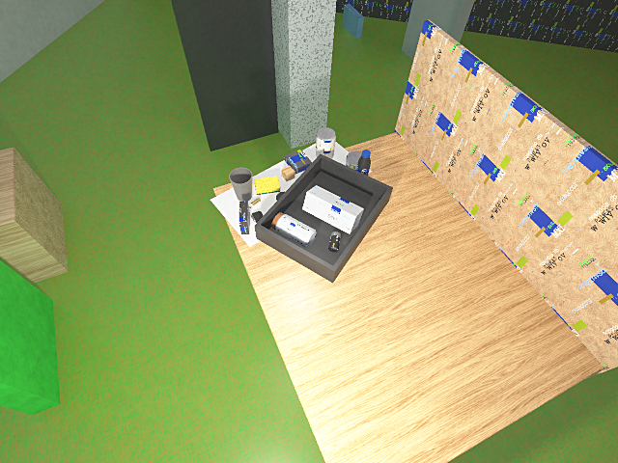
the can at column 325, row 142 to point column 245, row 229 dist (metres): 0.45
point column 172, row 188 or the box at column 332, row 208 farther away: point column 172, row 188
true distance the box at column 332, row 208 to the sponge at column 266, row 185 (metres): 0.28
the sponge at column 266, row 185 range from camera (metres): 1.34
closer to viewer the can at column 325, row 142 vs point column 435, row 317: point column 435, row 317
